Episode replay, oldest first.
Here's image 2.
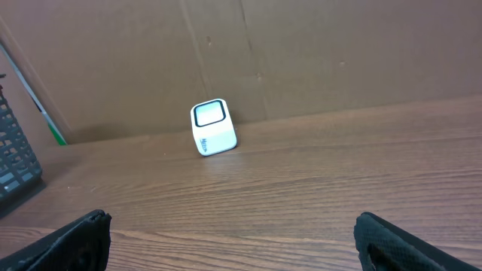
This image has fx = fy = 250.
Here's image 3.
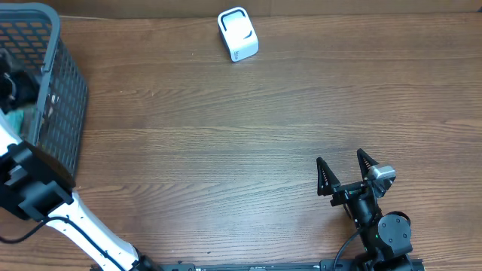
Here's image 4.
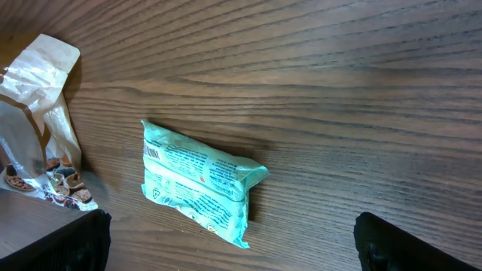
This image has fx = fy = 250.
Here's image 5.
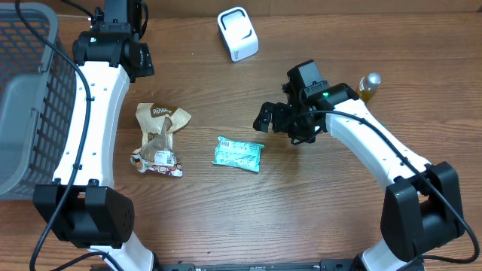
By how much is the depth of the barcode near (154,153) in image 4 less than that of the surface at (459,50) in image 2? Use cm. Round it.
26 cm.
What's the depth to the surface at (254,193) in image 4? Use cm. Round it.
~21 cm.
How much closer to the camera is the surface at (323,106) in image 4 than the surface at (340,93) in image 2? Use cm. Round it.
42 cm.
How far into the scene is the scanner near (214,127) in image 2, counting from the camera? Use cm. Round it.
~53 cm.
